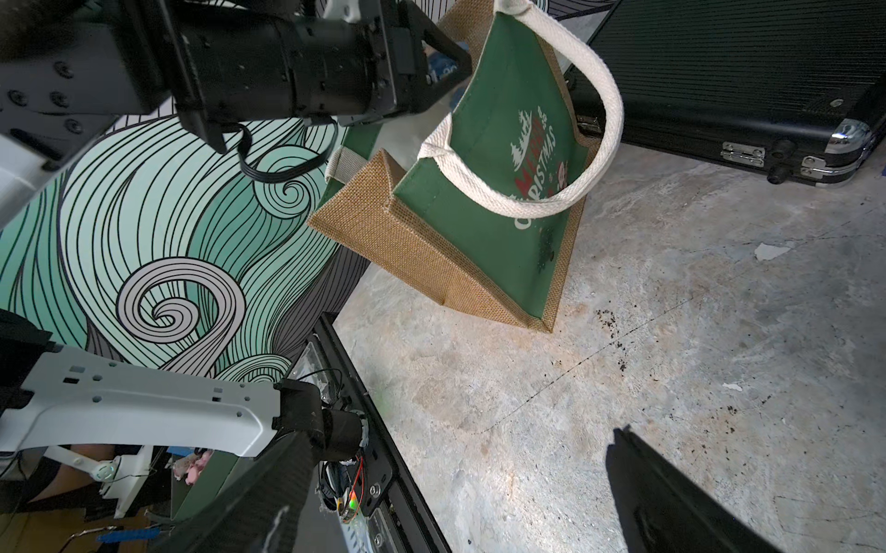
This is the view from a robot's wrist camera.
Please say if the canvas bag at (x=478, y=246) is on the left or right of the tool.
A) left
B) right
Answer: B)
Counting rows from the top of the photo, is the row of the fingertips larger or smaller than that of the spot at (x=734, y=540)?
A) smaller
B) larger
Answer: A)
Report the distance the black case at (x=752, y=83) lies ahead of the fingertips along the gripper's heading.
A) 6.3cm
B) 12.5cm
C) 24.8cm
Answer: C)
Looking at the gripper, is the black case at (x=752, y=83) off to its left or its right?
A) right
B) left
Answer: A)
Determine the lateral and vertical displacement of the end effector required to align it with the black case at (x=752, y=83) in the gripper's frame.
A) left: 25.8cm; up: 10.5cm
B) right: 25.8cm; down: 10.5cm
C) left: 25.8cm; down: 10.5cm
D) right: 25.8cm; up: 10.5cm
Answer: D)
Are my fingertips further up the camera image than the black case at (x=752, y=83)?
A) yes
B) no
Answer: B)
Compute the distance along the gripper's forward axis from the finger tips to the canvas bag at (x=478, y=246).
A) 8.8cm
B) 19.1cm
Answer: B)
